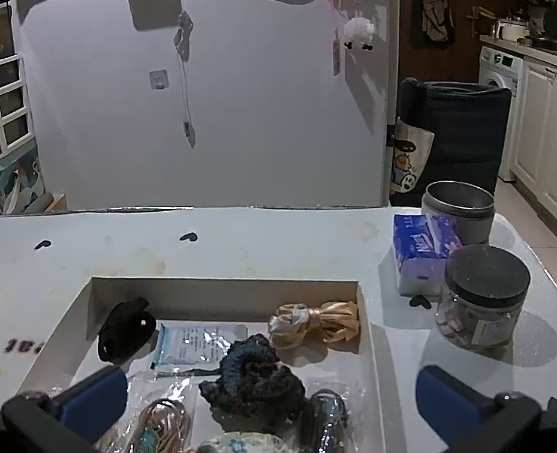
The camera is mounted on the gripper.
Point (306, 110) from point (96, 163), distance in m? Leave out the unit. 0.71
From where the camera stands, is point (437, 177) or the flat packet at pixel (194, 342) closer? flat packet at pixel (194, 342)
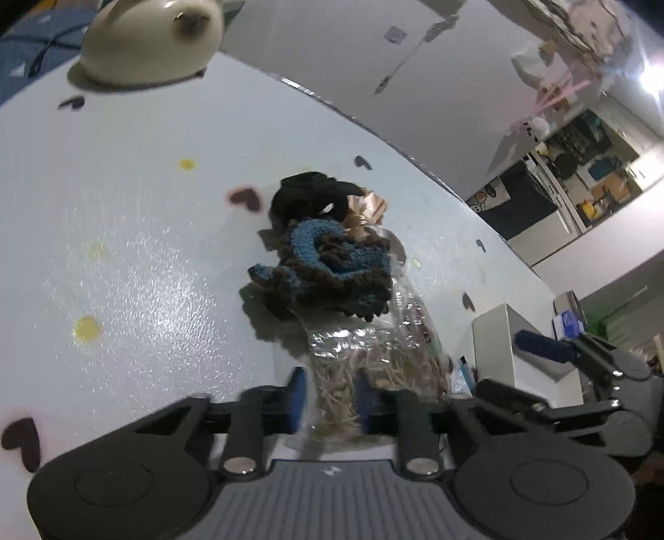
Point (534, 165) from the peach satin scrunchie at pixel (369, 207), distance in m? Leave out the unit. 2.79
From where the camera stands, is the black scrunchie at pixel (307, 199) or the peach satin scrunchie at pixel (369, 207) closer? black scrunchie
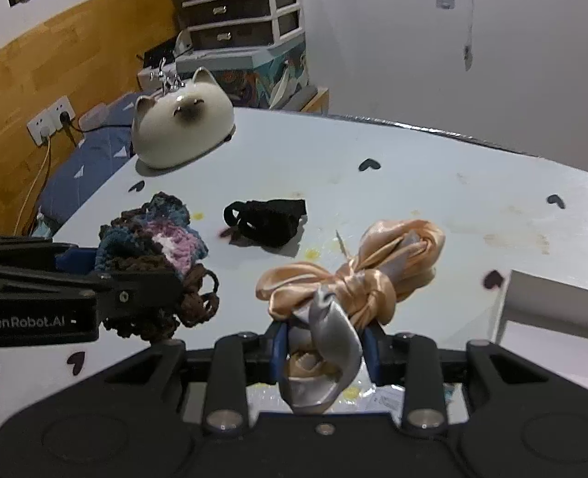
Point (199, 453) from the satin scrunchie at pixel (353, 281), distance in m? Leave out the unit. 0.09
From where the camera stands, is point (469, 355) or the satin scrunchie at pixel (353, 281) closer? point (469, 355)
